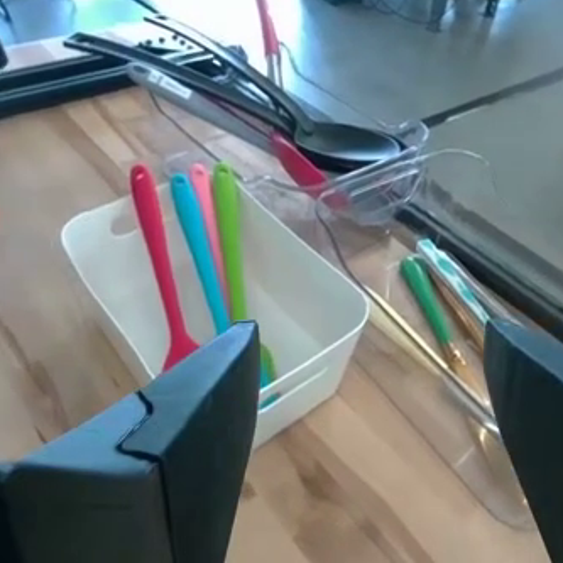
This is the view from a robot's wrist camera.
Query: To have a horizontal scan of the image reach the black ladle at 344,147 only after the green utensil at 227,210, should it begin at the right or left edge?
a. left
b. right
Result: a.
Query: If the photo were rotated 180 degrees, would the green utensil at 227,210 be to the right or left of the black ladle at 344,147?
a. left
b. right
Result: b.
